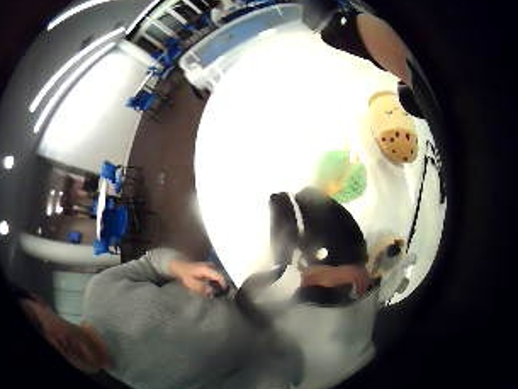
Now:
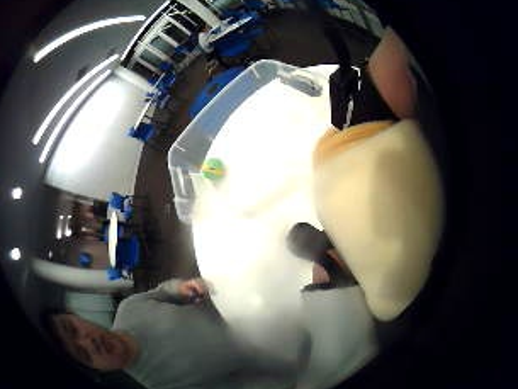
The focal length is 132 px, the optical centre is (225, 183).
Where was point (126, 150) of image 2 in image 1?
[123, 121]
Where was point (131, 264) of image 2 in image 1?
[118, 237]
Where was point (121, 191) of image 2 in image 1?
[114, 160]
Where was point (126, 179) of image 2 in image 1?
[120, 151]
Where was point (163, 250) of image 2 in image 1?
[154, 223]
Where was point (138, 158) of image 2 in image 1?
[134, 130]
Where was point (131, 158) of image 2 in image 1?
[127, 130]
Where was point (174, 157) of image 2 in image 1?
[186, 63]
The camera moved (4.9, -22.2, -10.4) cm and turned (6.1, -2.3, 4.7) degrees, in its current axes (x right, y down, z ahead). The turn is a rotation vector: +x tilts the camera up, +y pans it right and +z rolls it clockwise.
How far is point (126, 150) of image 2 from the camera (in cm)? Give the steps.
In image 1: (123, 121)
Lens distortion: too large to triangulate
Depth by eye ≈ 361.0 cm
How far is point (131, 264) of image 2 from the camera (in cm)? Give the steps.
In image 1: (118, 237)
Lens distortion: too large to triangulate
Depth by eye ≈ 155.2 cm
